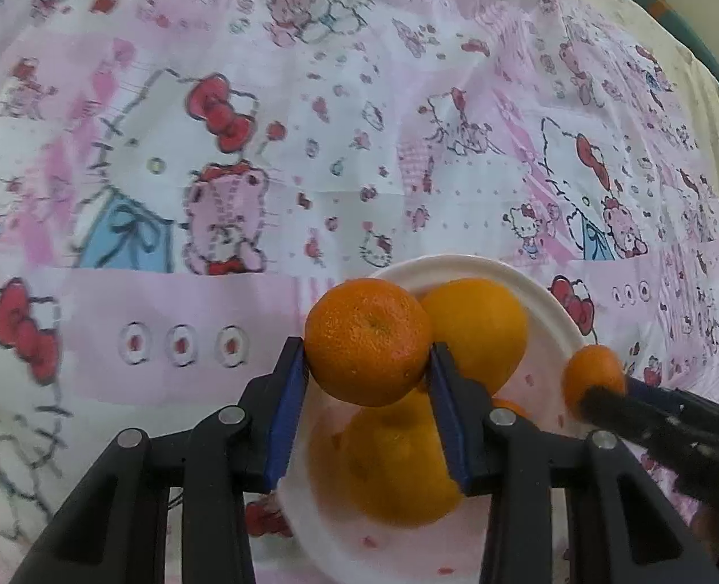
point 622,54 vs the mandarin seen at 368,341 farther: point 622,54
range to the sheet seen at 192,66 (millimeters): 172
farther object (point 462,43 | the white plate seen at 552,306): point 462,43
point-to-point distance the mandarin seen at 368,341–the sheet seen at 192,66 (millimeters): 203
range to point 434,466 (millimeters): 119
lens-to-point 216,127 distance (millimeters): 167
